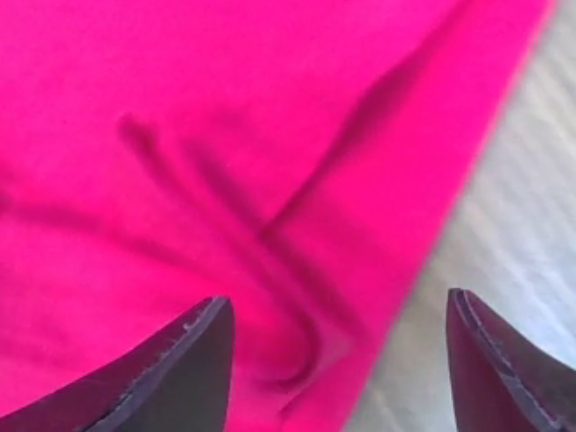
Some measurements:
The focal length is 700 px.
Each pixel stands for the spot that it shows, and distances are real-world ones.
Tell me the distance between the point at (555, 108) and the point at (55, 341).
17.7 centimeters
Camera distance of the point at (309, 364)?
22.3 centimeters
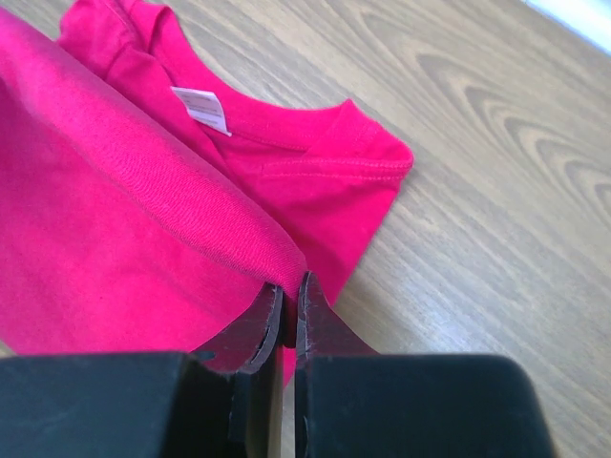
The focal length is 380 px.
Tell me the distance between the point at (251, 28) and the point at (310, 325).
22.5 centimeters
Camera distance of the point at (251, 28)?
24.8 centimeters
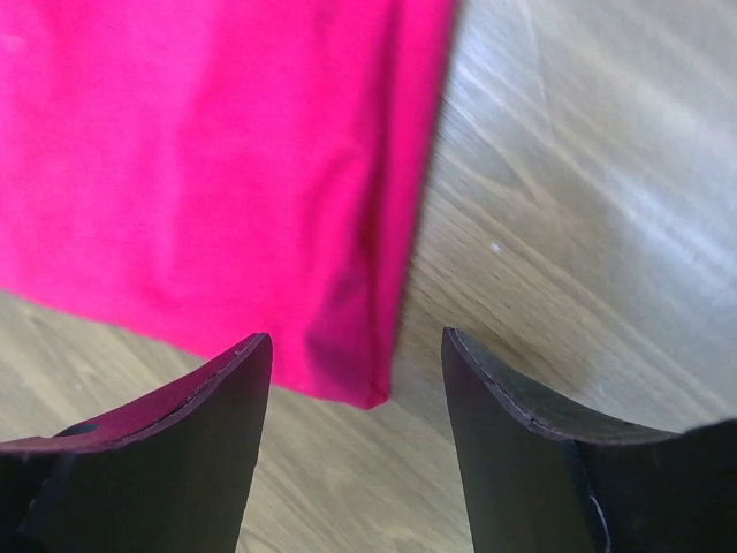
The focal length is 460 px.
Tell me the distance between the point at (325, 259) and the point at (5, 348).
22.8 centimeters
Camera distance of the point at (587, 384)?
14.5 centimeters
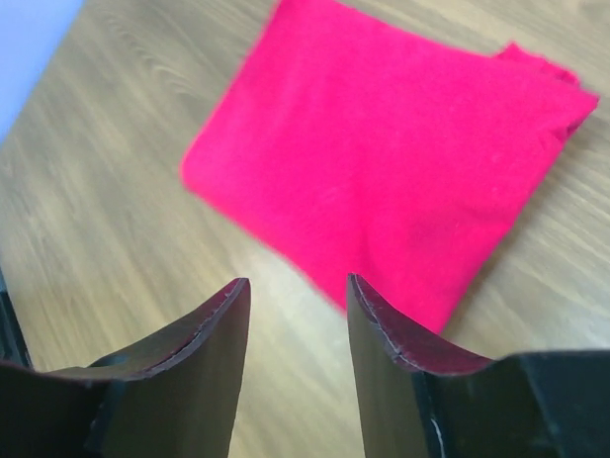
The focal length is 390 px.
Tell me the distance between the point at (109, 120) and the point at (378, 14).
36.1 centimeters
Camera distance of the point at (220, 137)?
34.6 centimeters
